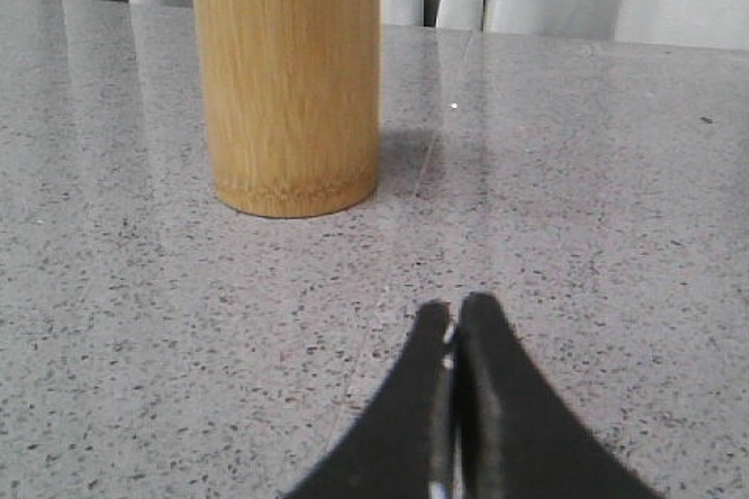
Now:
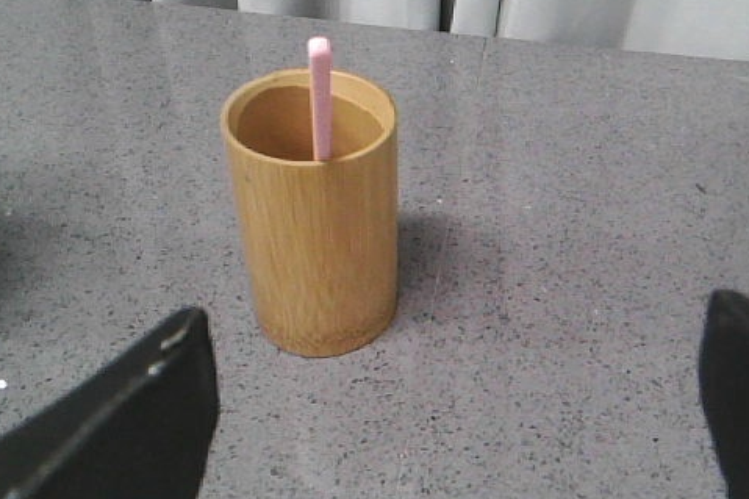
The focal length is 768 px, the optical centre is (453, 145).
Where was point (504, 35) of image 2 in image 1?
[490, 29]
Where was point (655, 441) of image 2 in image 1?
[684, 285]
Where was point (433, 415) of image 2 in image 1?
[419, 261]
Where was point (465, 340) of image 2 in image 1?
[455, 210]
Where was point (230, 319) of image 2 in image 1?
[184, 191]
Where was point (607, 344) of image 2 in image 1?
[617, 216]
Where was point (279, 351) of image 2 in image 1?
[238, 213]
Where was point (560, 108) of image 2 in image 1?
[551, 71]
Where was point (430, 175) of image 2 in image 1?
[415, 106]
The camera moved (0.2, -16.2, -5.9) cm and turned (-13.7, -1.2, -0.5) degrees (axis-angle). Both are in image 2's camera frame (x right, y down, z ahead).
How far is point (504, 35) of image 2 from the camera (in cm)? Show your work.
In image 1: (490, 29)
Lens distortion: small
Without the rotation = (490, 29) rotated by (13.7, 1.2, 0.5) degrees = (511, -170)
Disparity in y = -170 - 35 = -205 px
Pixels from centre = -170 - 145 = -315 px
Depth = (focal length * move down - pixels from centre * move ahead) / disparity = (768 * (-16.2) - (-315) * (-5.9)) / (-205) = (-12441.6 - 1858.5) / (-205) = -14300.1 / (-205) = 69.8 cm
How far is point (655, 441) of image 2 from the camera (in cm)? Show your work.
In image 1: (684, 285)
Lens distortion: small
Without the rotation = (684, 285) rotated by (13.7, 1.2, 0.5) degrees = (698, 102)
Disparity in y = 102 - 441 = -339 px
Pixels from centre = 102 - 145 = -43 px
Depth = (focal length * move down - pixels from centre * move ahead) / disparity = (768 * (-16.2) - (-43) * (-5.9)) / (-339) = (-12441.6 - 253.7) / (-339) = -12695.3 / (-339) = 37.4 cm
